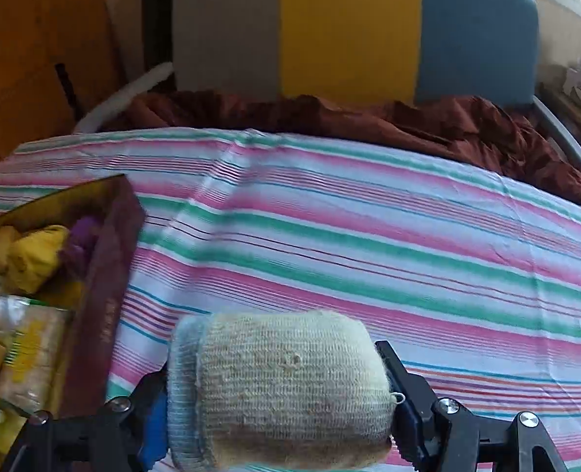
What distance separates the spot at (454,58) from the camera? 62.4 cm
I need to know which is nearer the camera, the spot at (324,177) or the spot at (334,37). the spot at (324,177)
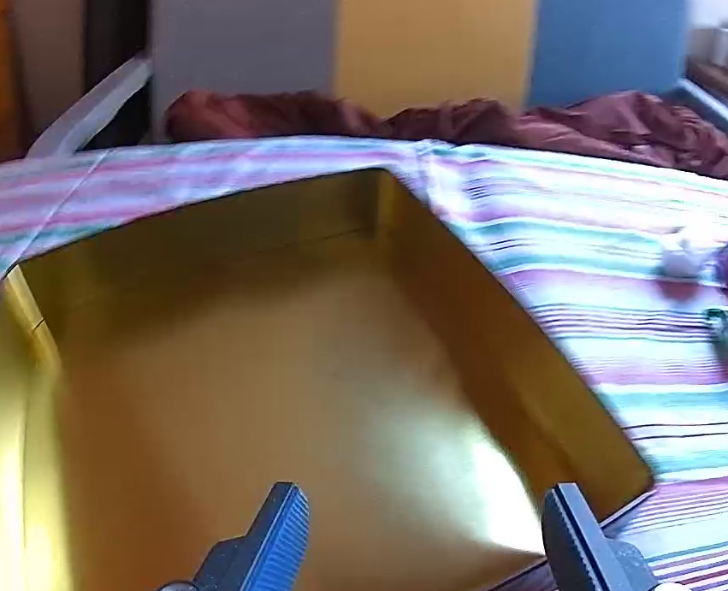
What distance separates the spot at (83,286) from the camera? 32.6 cm
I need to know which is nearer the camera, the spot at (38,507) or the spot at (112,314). the spot at (38,507)
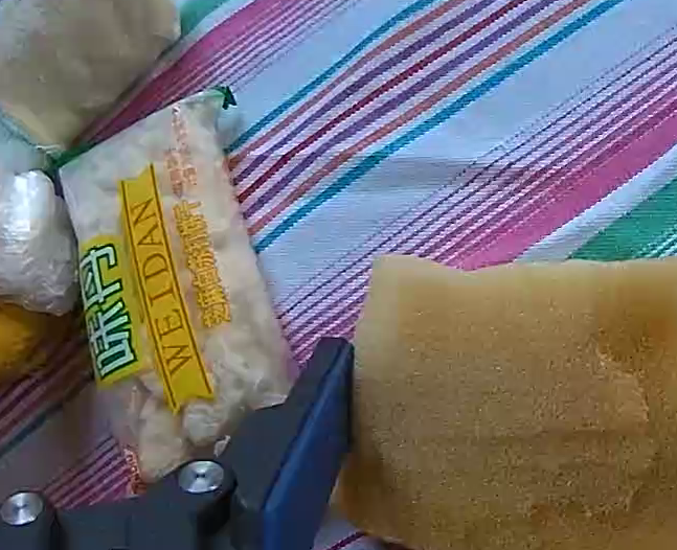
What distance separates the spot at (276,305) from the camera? 15.9 cm
